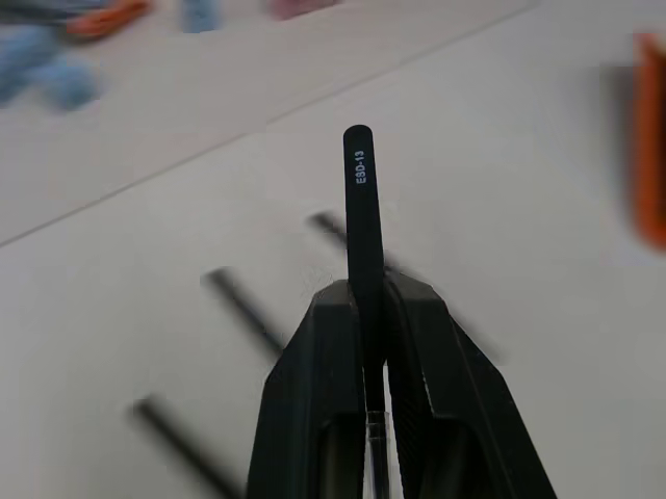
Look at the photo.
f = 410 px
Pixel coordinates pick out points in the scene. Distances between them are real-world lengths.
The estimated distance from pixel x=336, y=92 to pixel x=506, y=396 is 0.219m.
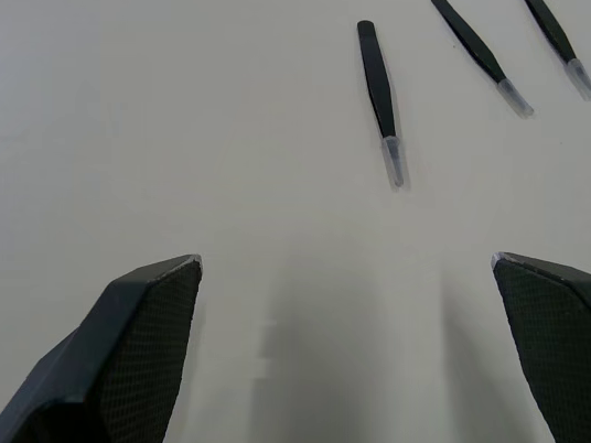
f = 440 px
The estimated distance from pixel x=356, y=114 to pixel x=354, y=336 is 0.092m.
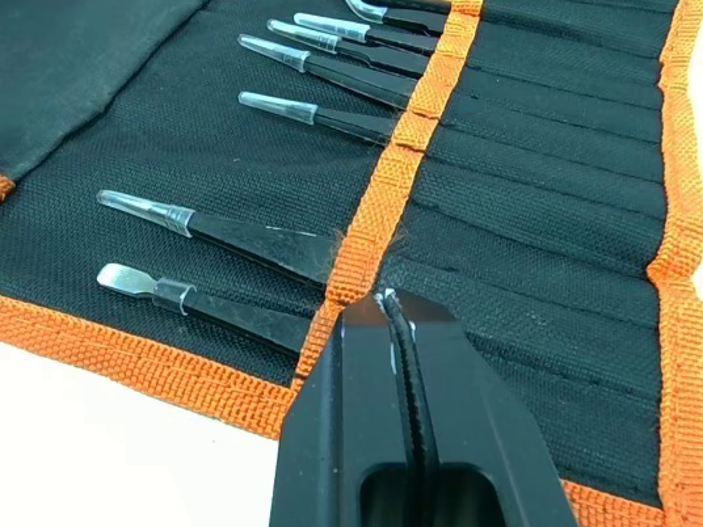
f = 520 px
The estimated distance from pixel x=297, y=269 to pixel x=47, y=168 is 0.071m.
